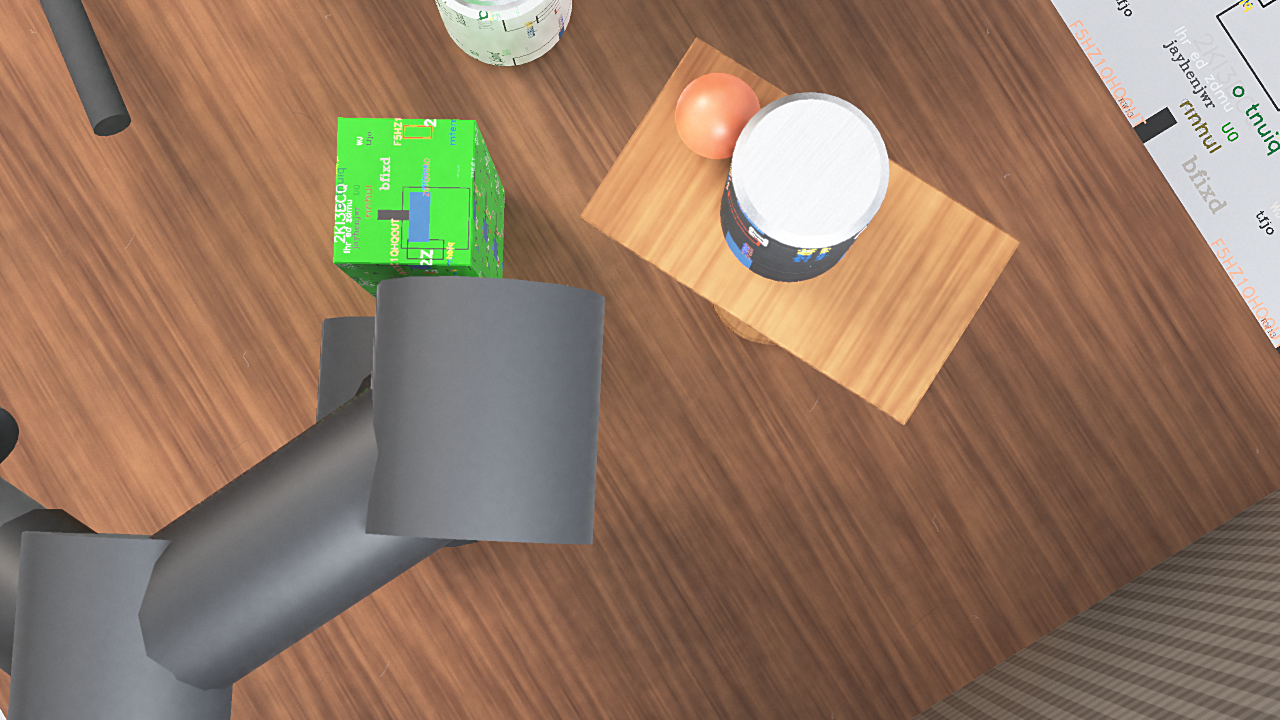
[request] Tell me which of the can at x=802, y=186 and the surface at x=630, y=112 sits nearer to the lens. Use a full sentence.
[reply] Between the can at x=802, y=186 and the surface at x=630, y=112, the lens is nearest to the can at x=802, y=186.
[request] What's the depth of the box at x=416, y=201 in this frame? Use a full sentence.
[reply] The box at x=416, y=201 is at a depth of 907mm.
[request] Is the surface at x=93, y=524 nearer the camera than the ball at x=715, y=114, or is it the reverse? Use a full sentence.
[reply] The surface at x=93, y=524 and the ball at x=715, y=114 differ in depth, and the closer of them is the ball at x=715, y=114.
